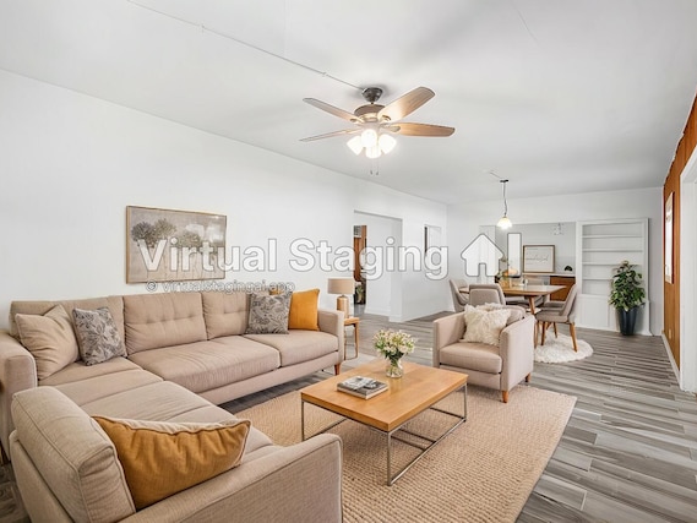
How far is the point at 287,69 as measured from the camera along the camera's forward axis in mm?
2658

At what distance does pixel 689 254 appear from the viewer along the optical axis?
12.0 feet

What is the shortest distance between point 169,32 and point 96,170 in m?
1.59

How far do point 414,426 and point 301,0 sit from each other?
9.44ft

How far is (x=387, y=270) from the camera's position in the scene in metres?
7.78

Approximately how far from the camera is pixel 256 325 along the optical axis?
3.78 meters

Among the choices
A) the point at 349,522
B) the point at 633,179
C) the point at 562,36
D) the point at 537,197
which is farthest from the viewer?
the point at 537,197

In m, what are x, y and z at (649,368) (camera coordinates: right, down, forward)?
(3.53, 1.25, 4.57)

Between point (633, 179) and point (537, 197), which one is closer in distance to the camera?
point (633, 179)

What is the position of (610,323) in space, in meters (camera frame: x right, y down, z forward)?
(4.73, 1.13, 7.02)

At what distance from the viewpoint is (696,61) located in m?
2.60

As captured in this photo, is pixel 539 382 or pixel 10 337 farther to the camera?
pixel 539 382

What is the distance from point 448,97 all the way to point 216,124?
2268 millimetres

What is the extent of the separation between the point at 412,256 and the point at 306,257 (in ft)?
10.4

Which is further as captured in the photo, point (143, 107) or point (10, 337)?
point (143, 107)

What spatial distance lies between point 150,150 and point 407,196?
16.6 feet

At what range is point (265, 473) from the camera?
1.15m

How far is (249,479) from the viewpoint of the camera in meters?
1.12

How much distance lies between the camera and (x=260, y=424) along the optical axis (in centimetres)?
287

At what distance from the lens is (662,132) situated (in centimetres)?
401

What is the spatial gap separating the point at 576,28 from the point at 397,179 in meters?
4.04

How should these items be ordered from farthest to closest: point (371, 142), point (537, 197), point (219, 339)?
point (537, 197) > point (219, 339) > point (371, 142)

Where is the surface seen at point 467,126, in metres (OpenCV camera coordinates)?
(1.18, -1.35, 3.82)
